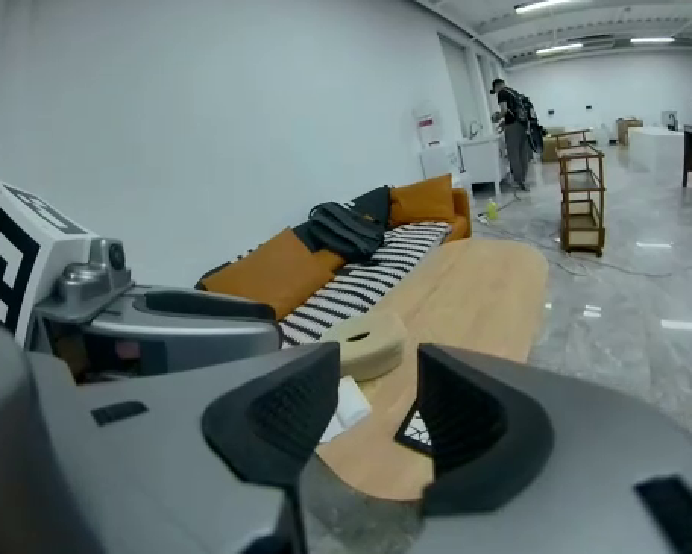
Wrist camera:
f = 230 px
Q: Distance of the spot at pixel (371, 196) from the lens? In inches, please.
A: 64.4 in
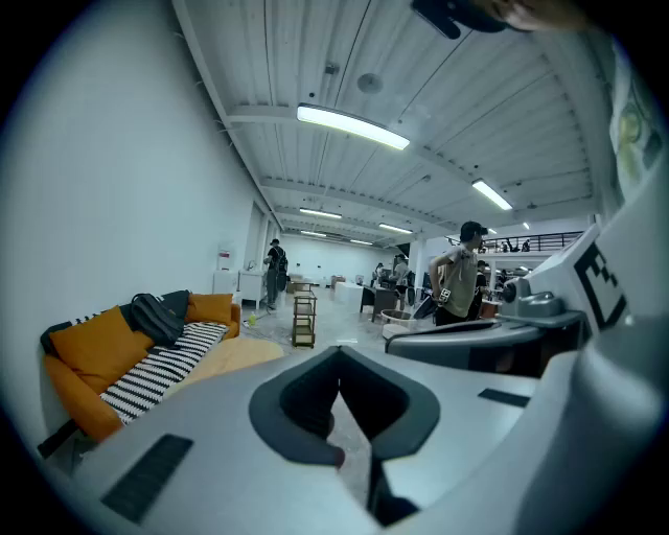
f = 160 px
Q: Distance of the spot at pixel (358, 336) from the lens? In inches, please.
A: 100.1 in
